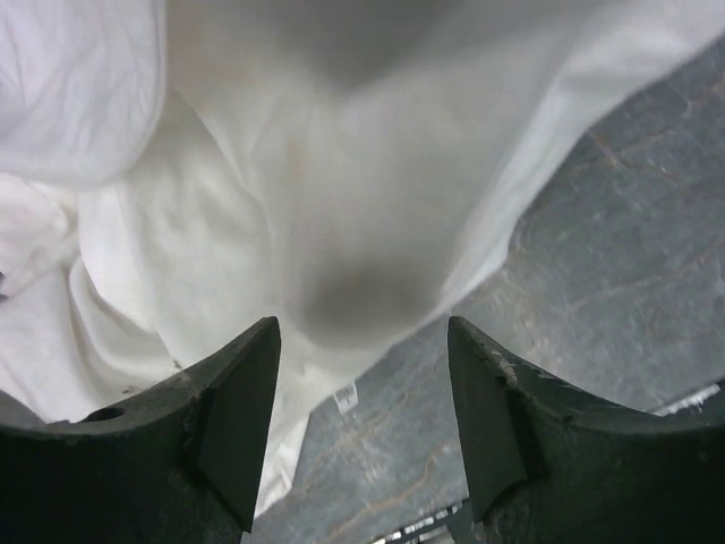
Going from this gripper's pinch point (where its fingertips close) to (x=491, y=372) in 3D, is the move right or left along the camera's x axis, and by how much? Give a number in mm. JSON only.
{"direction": "right", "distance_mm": 29}

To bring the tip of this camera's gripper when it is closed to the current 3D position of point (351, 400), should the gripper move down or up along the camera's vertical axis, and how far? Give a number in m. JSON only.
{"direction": "down", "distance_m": 0.055}

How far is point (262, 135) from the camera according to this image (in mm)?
221

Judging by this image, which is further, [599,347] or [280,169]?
[599,347]

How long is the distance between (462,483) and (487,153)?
7.24 inches

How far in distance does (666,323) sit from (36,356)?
31.1 cm

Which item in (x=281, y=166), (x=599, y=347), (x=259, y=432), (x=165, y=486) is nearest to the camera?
(x=165, y=486)

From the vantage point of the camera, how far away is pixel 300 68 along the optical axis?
21.9cm

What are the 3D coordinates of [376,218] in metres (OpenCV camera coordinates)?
(0.004, -0.027, 0.229)

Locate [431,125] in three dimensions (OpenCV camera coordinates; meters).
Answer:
(0.031, -0.074, 0.224)

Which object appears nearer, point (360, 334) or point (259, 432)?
point (259, 432)

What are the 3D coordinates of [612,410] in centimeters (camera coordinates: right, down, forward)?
(4.2, 2.4, 7.6)

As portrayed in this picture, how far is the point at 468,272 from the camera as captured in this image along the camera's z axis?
242 mm

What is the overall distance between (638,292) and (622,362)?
0.040 metres

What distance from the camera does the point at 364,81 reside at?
0.224 meters

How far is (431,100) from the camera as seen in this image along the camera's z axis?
0.733ft

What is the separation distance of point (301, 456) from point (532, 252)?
0.176 metres

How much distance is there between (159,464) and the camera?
0.204ft

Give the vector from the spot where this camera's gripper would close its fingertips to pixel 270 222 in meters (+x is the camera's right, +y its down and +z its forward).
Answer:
(-0.048, -0.044, 0.074)

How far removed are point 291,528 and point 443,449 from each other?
0.101m

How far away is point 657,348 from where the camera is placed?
0.800 feet

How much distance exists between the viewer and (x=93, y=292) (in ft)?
0.661

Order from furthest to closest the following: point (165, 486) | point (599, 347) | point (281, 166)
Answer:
point (599, 347) > point (281, 166) > point (165, 486)

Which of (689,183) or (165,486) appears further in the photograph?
(689,183)

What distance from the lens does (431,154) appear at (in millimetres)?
224

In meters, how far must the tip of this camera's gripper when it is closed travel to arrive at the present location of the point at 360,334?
0.094

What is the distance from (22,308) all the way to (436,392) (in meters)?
0.204
